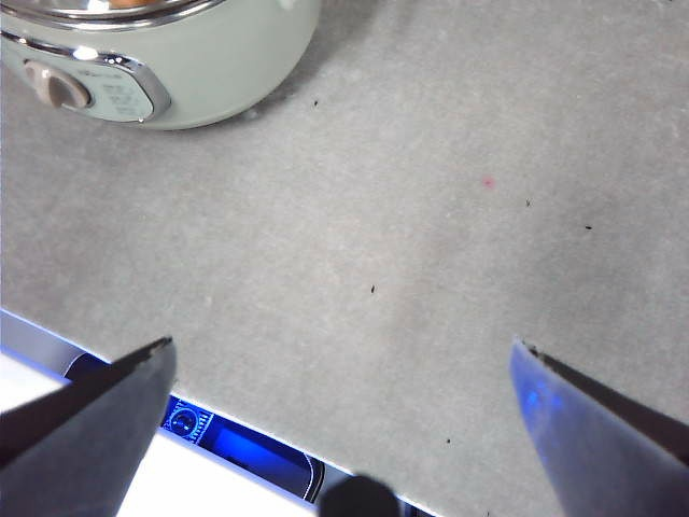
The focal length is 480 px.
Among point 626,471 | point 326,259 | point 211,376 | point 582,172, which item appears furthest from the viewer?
point 582,172

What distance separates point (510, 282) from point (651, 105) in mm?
214

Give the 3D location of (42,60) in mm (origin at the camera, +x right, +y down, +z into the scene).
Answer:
(-190, -120, 298)

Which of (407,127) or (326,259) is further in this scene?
(407,127)

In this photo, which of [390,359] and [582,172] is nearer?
[390,359]

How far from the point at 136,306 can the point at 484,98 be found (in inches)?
13.22

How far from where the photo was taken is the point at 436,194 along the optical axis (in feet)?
1.328

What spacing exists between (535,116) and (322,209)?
0.205 metres

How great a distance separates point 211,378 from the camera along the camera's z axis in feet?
1.184

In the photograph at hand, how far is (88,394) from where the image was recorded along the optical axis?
0.092 meters

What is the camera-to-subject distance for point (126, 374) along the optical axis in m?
0.101

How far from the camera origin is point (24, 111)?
15.67 inches

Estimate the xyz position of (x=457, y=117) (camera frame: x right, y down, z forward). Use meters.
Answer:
(0.090, -0.121, 0.421)

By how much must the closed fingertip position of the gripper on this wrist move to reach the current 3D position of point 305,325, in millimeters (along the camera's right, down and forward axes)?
(-37, 27, 241)

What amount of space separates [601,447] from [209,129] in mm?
380

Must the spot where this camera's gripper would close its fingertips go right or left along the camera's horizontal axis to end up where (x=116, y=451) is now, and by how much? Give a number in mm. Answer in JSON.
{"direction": "left", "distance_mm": 47}

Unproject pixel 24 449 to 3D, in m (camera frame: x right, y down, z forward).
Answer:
(-0.050, 0.029, 0.073)

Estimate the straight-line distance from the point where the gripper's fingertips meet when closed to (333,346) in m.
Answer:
0.243

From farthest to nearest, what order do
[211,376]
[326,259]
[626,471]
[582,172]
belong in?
[582,172] → [326,259] → [211,376] → [626,471]

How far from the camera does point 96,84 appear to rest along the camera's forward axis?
12.27 inches

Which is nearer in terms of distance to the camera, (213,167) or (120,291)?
(120,291)

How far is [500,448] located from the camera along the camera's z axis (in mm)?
363

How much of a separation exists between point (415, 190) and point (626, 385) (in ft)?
0.737

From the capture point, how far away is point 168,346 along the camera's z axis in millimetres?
119

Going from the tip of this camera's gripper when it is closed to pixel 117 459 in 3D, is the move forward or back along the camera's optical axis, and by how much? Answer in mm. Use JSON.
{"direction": "back", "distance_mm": 35}

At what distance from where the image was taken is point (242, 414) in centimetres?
35.7

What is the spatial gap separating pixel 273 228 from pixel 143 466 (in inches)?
7.66
